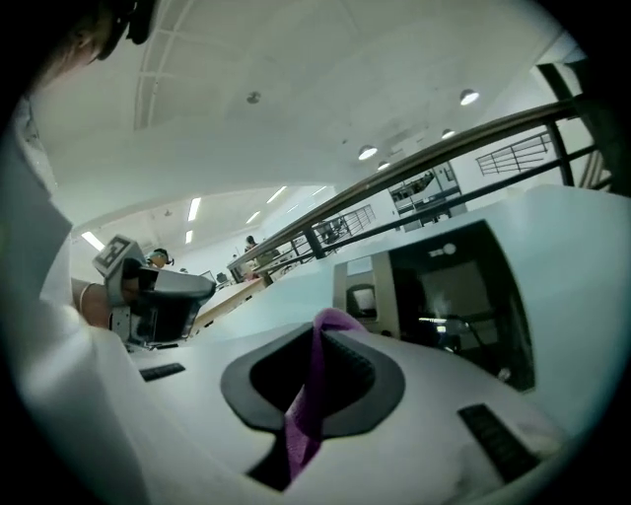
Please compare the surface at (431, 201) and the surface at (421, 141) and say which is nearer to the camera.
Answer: The surface at (421, 141)
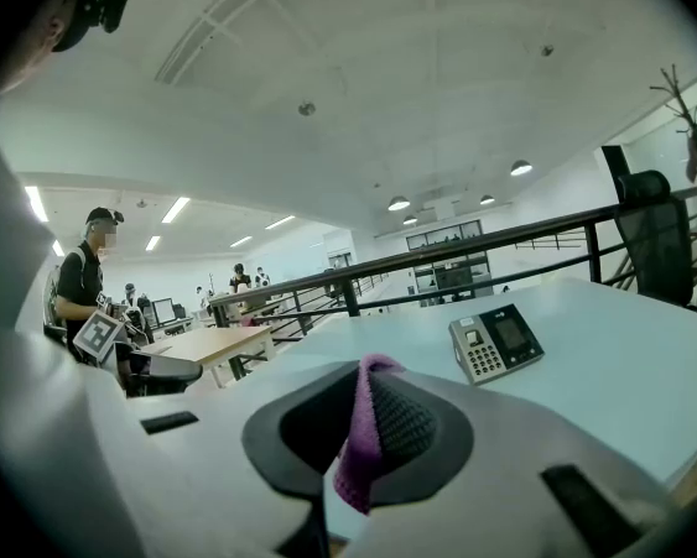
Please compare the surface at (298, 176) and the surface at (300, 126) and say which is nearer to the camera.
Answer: The surface at (300, 126)
